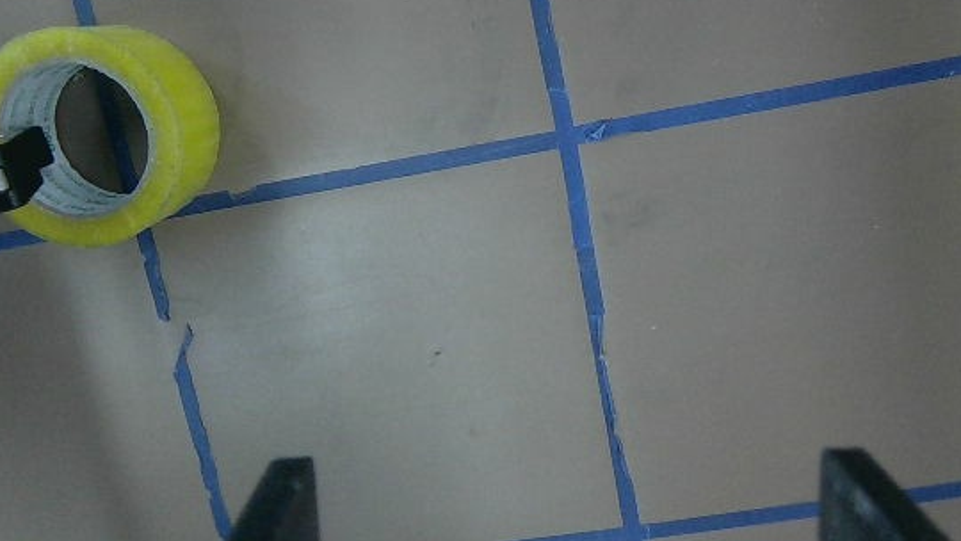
need to line up on the yellow tape roll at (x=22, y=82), how much each way
Round it.
Answer:
Jog 26cm to the left and 7cm up.
How far must the end effector move forward until its tips are level with the yellow tape roll? Round it.
Answer:
27cm forward.
